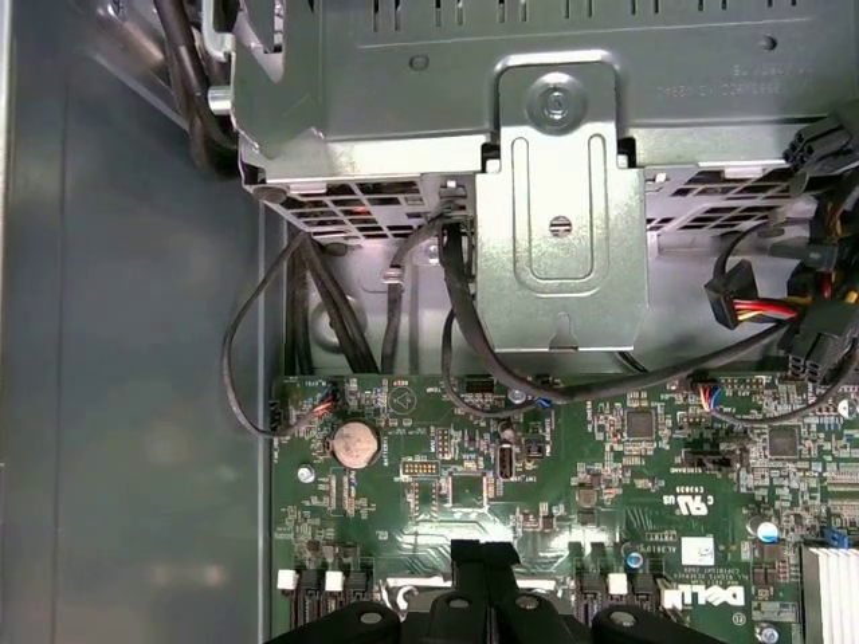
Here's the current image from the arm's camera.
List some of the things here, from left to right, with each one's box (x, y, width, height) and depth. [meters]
1. black cable: [154, 0, 82, 150], 0.134 m
2. black cable: [187, 111, 52, 67], 0.175 m
3. metal bracket: [201, 0, 34, 62], 0.101 m
4. black cable: [220, 233, 94, 206], 0.229 m
5. green circuit board: [271, 373, 588, 271], 0.224 m
6. black cable: [283, 252, 16, 124], 0.255 m
7. black cable: [291, 260, 23, 116], 0.257 m
8. black cable: [302, 239, 78, 135], 0.251 m
9. black cable: [381, 217, 62, 157], 0.251 m
10. black cable: [440, 224, 348, 178], 0.161 m
11. metal bracket: [476, 62, 172, 291], 0.151 m
12. black power connector: [705, 260, 53, 70], 0.185 m
13. black power connector: [780, 301, 79, 83], 0.138 m
14. black power connector: [784, 101, 75, 75], 0.136 m
15. black power connector: [787, 263, 36, 36], 0.161 m

